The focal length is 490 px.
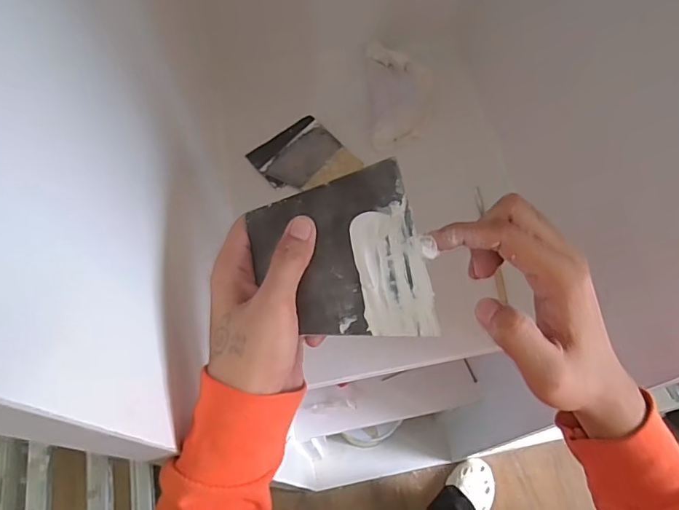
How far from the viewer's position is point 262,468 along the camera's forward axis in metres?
0.27

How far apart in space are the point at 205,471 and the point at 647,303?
422 mm

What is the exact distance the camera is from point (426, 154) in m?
0.66

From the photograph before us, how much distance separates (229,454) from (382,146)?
19.12 inches

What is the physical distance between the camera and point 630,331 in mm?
472

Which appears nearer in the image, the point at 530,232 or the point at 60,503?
the point at 530,232

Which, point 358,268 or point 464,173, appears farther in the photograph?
point 464,173

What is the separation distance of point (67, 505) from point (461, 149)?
0.70 m

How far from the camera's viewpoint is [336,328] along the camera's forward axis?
273 mm

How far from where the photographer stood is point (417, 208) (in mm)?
625

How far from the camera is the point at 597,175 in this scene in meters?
0.51

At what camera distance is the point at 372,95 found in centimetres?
68.4

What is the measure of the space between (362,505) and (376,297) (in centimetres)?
117.6

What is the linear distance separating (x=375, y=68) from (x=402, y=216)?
475mm

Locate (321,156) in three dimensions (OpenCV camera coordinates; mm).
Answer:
(-25, -133, 657)

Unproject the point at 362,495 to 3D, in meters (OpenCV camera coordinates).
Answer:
(0.058, 0.629, 1.276)

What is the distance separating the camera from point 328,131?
0.68 m

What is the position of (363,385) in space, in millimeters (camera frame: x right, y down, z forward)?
(46, 252, 947)

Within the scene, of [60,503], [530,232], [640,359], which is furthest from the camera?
[60,503]

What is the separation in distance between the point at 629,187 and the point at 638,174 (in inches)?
0.57

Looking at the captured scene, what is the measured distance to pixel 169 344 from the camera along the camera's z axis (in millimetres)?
272

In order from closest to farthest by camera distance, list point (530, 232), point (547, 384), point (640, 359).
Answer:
point (547, 384), point (530, 232), point (640, 359)
